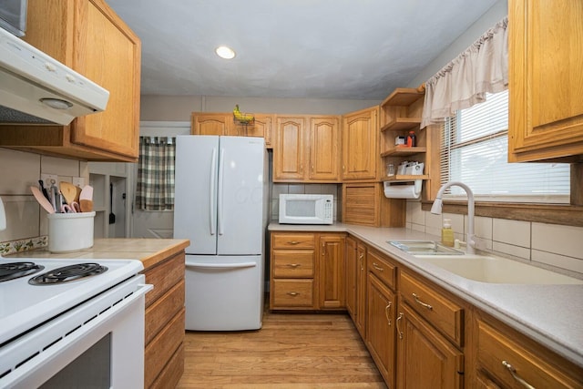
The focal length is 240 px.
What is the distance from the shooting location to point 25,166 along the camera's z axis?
1.15 meters

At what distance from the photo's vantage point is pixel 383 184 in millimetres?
2498

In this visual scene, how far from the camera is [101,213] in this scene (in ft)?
8.82

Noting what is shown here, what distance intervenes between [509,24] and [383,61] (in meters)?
1.39

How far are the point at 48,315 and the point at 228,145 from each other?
5.75 ft

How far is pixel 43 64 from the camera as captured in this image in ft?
2.23

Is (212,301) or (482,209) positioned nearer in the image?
(482,209)

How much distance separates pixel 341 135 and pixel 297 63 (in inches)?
35.9

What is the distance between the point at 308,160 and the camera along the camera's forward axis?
2.78 m

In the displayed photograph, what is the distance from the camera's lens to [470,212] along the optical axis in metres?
1.43

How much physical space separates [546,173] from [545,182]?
0.15 ft

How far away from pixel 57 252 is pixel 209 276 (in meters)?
1.18

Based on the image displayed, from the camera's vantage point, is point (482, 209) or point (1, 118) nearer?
point (1, 118)

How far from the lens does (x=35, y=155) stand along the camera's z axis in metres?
1.21

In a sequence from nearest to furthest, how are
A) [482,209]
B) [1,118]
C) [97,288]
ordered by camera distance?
[97,288]
[1,118]
[482,209]

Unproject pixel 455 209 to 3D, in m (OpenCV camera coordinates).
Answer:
(1.20, 0.11, 1.76)

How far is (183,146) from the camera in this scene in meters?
2.15

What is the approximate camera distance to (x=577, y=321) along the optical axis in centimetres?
60

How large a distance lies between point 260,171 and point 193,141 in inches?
25.5

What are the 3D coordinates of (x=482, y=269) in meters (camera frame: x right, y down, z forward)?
(1.04, 0.41, 1.31)

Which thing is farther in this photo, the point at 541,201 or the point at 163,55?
the point at 163,55

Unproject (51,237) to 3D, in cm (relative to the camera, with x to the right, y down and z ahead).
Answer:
(-110, 20, 111)

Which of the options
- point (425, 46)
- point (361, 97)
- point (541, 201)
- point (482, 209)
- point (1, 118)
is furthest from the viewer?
point (361, 97)
